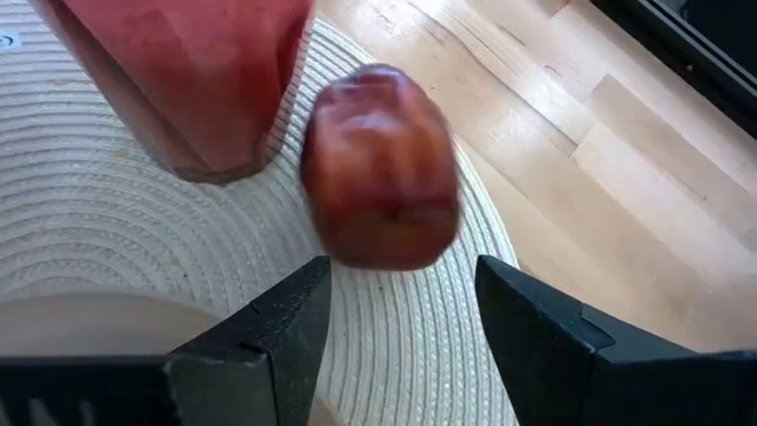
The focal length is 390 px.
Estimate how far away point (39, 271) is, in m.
0.13
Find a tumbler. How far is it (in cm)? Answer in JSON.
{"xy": [178, 71], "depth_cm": 9.1}
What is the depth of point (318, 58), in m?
0.20
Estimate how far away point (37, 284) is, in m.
0.13
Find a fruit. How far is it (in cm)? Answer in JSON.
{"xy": [381, 168], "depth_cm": 10.6}
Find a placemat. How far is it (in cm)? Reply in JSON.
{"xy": [107, 247], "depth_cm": 14.2}
